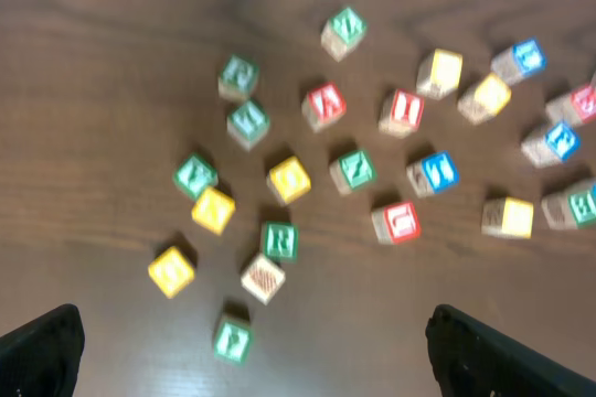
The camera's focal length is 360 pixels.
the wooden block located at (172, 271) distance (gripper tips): 0.231 m.
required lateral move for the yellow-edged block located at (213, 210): Left.
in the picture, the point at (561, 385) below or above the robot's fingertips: Below.
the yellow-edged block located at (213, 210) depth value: 0.322 m.
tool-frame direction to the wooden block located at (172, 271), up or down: Down.
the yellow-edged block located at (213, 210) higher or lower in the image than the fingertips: Higher.
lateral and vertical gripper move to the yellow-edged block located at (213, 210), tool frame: Left 0.034 m / down 0.079 m.
